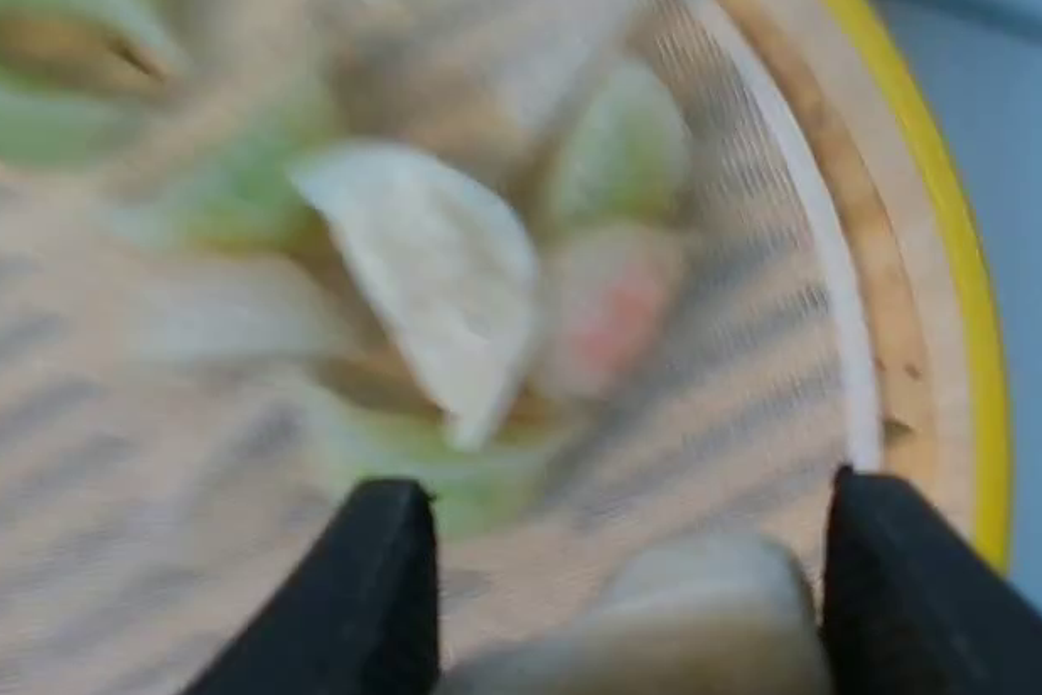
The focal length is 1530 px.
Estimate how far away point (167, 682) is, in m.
0.30
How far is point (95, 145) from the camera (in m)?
0.29
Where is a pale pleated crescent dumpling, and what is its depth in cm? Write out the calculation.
Position in the image: (435, 247)
Endpoints: (372, 141), (519, 389)
Size in pixels = √((519 - 372)² + (389 - 141)²) = 288 px
True size ≈ 5.3 cm
Depth = focal length · true size / size in pixels = 1530 · 5.3 / 288 = 28.2 cm
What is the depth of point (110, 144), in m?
0.29
